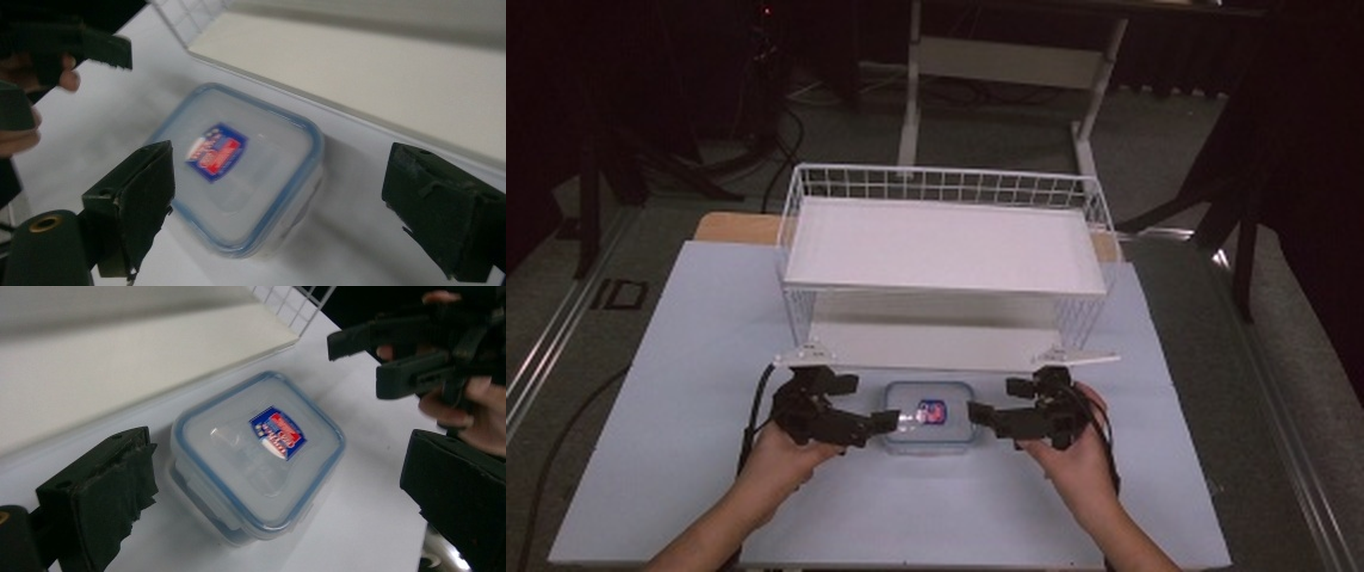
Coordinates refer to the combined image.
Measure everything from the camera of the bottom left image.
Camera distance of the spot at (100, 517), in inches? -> 2.5 inches.
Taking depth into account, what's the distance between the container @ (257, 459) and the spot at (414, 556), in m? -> 0.196 metres.
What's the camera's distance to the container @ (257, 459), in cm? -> 16.0 centimetres.
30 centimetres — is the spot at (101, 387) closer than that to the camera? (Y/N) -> Y.
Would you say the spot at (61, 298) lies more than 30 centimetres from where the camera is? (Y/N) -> N.
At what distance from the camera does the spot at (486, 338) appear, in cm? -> 16.9 centimetres.
